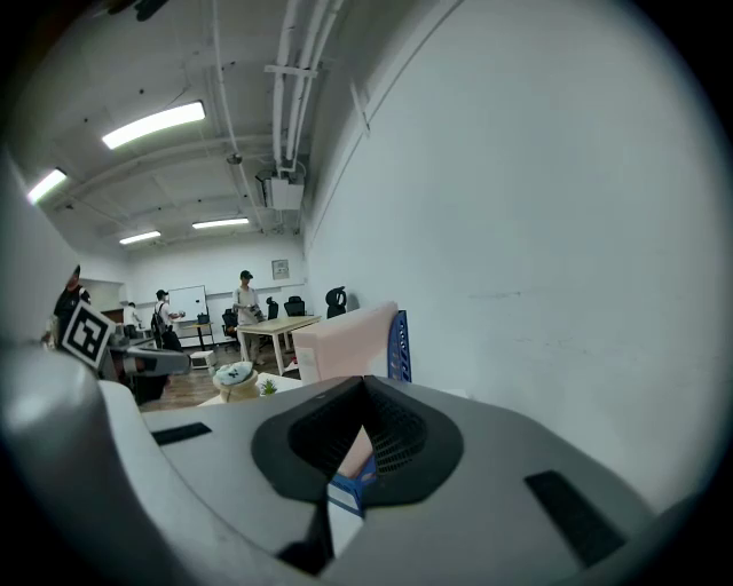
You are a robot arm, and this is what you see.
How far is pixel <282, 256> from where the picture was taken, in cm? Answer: Estimated at 457.0 cm.
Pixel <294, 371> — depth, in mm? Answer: Close to 1384 mm.
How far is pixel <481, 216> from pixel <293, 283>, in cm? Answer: The distance is about 493.9 cm.
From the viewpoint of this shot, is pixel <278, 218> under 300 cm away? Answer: no
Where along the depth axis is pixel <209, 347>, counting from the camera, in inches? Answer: Close to 140.1 in.
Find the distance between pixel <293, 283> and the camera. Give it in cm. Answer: I'd estimate 472.8 cm.
